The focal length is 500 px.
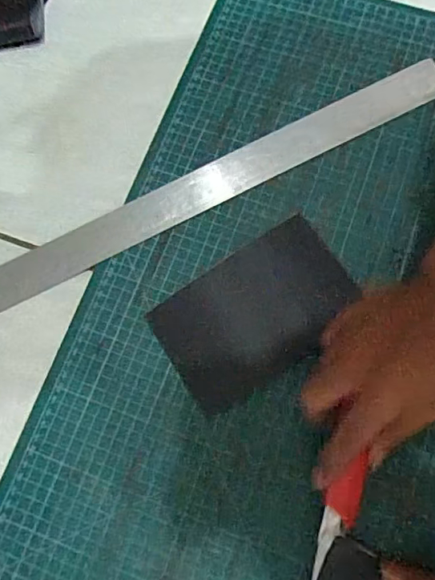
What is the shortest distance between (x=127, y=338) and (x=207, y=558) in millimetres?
172

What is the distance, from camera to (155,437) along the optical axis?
1.278 ft

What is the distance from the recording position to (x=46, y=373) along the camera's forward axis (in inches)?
16.10

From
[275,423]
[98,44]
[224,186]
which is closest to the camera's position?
[275,423]

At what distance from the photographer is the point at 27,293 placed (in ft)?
1.393

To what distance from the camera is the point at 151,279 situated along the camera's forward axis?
0.417 m

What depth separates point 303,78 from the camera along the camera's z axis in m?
0.446

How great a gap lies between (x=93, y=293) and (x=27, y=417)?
0.355 feet

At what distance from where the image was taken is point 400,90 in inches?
17.04

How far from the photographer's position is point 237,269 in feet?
1.361

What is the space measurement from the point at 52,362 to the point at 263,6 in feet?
1.253

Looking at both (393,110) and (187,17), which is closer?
(393,110)

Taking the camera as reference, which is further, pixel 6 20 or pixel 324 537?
pixel 6 20

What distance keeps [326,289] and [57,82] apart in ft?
1.042

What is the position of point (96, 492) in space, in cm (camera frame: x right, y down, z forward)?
(-8.9, 15.0, 38.4)

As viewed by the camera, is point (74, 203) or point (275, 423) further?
point (74, 203)

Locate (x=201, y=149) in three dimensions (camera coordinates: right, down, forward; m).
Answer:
(-0.014, -0.127, 0.438)

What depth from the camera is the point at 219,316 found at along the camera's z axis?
411mm

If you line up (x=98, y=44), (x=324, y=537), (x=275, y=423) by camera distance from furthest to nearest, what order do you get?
1. (x=98, y=44)
2. (x=275, y=423)
3. (x=324, y=537)

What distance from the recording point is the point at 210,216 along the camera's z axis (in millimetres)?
425

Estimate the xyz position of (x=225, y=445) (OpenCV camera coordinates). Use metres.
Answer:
(0.007, 0.117, 0.384)

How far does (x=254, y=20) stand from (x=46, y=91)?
0.210 metres

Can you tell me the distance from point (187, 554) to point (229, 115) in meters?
0.358
